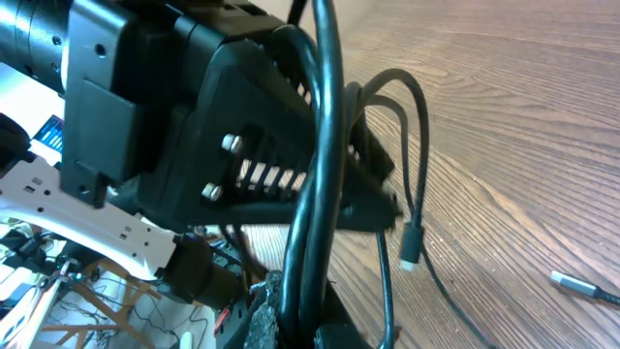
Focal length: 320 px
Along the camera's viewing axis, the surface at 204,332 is 68.1 inches out.
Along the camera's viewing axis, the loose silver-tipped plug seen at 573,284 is 10.5 inches out.
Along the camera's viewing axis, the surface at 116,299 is 83.7 inches out.
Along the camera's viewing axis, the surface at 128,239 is 15.2 inches out.
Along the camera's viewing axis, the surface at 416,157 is 18.4 inches out.
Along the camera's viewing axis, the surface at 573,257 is 10.9 inches out.
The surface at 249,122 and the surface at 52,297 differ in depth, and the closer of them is the surface at 249,122.
